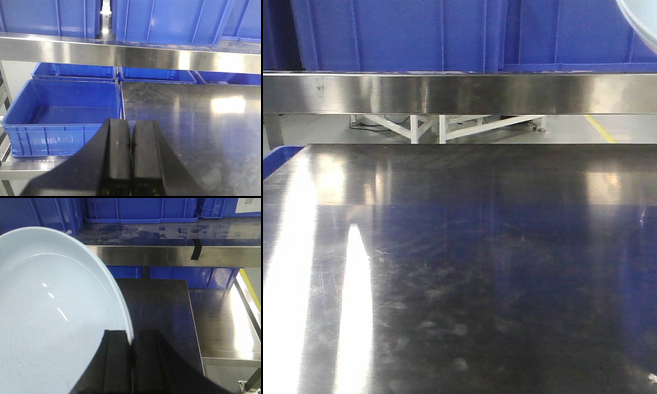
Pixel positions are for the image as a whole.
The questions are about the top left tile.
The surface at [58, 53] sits 497 mm from the camera.
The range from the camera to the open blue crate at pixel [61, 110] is 1012 mm.
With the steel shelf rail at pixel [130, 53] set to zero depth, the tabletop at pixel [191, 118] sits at -68 mm.
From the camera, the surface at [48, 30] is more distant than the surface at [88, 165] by 444 mm.
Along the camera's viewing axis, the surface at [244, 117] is 468 mm out.
